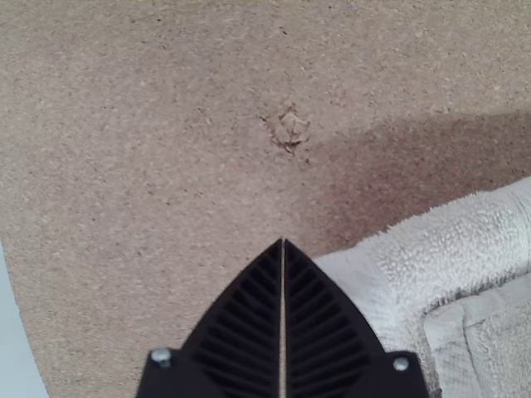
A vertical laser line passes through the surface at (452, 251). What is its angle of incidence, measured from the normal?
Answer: 4°
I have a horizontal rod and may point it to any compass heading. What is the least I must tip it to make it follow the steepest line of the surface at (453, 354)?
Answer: 7°
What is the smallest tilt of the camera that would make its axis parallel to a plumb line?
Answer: 9°
